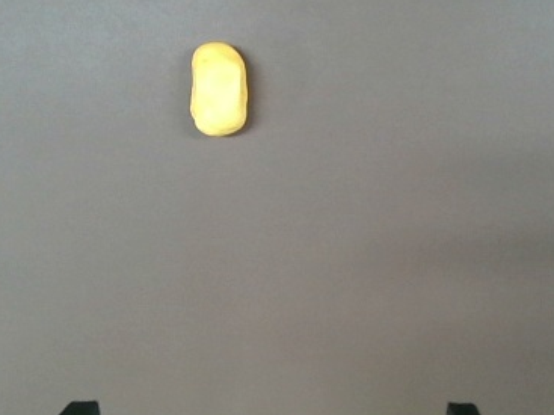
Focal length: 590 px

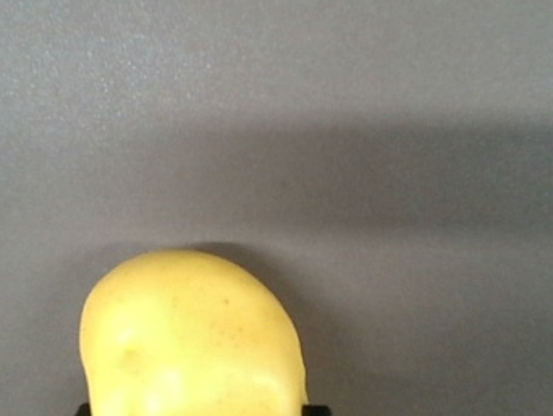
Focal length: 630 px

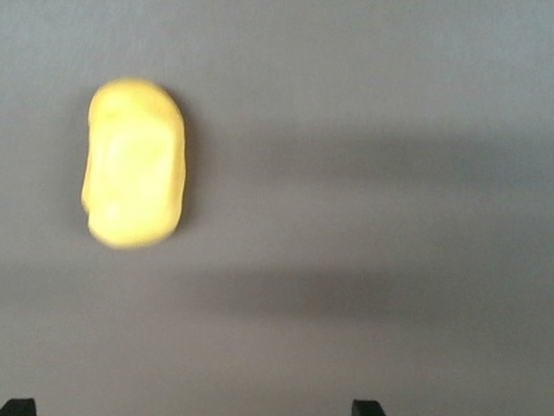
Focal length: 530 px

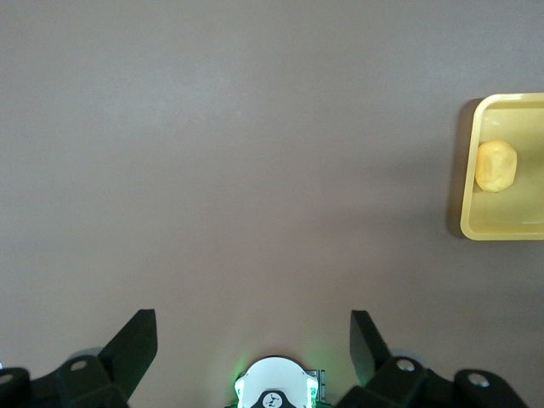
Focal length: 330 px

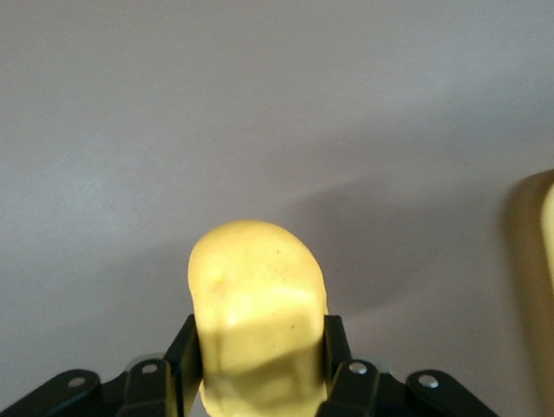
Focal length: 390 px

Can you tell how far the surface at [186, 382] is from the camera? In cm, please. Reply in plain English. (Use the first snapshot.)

70.0 cm or so.

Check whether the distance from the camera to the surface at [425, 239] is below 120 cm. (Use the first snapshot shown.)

yes

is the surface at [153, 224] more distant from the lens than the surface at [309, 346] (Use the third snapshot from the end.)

no

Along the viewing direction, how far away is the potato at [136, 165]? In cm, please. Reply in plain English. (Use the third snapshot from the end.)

Its depth is about 27.2 cm.

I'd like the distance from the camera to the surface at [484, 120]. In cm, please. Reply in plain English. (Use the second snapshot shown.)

Approximately 16.0 cm.

